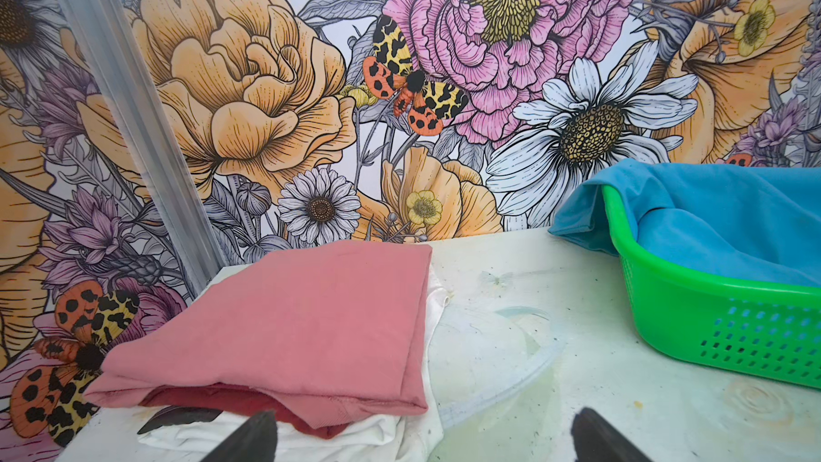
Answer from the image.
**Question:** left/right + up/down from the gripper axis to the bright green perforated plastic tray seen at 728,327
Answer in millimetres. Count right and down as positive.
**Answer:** +219, +56

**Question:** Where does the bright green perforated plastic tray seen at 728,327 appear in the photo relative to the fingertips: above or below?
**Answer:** above

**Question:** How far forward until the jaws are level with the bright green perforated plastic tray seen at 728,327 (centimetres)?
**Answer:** 11.3

